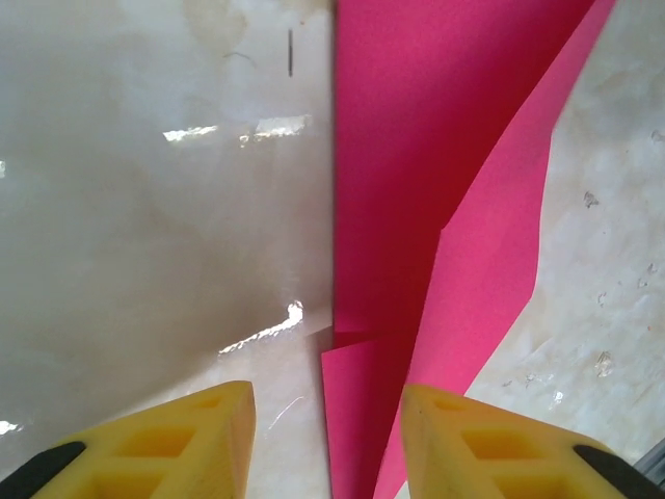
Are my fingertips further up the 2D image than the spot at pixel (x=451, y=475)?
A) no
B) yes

B)

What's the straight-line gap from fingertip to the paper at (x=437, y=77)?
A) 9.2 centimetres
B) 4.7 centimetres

A)

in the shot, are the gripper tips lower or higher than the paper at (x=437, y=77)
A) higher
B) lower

B)

